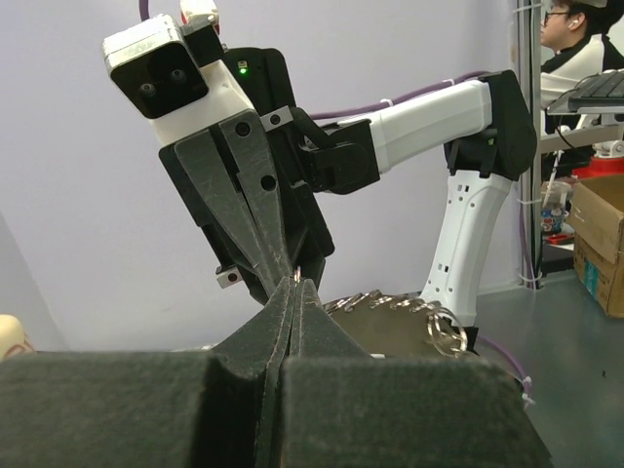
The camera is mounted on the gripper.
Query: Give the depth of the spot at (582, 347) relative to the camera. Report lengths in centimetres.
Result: The depth is 59.6 centimetres.
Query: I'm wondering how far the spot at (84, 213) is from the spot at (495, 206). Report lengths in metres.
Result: Approximately 0.758 metres.
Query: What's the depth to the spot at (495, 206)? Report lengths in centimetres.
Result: About 46.3 centimetres from the camera.
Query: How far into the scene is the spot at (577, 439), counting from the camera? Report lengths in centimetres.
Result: Somewhere near 46.3 centimetres.
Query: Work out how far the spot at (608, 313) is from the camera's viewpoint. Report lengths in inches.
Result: 25.3 inches from the camera.
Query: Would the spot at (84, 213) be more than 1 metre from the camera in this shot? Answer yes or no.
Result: No
